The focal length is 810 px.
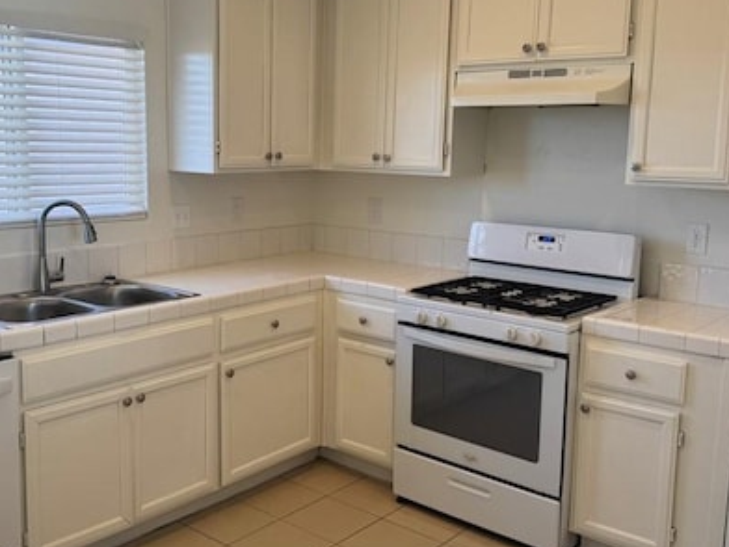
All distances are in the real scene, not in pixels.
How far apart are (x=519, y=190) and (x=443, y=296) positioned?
0.72 metres

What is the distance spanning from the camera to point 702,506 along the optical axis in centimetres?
279

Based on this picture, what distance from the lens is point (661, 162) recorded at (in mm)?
3021

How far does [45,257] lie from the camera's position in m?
3.07

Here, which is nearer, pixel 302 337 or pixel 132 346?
pixel 132 346

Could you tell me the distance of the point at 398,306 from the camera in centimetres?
336

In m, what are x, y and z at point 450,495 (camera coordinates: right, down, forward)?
(0.34, 0.88, 3.30)

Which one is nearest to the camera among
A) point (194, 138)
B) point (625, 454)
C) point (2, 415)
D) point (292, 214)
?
point (2, 415)

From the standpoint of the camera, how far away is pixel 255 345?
3.32 m

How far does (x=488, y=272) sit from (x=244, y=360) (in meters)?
1.17

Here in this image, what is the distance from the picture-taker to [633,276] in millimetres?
3291

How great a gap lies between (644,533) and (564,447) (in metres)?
0.37

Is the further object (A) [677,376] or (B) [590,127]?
(B) [590,127]

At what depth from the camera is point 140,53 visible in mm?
3410

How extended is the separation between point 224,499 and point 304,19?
7.18 feet

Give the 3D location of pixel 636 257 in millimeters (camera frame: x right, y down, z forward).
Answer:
(1068, -65, 3294)

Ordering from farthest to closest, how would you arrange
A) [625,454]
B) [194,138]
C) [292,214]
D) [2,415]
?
[292,214] → [194,138] → [625,454] → [2,415]

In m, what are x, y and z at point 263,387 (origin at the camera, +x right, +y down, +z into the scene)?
(-0.43, 0.48, 3.39)

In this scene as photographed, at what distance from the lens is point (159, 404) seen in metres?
2.95

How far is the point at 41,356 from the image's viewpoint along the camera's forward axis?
253 centimetres

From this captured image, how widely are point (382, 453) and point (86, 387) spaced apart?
4.58 ft

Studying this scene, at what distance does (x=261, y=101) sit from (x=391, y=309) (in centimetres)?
110

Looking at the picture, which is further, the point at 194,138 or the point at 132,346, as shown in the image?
the point at 194,138
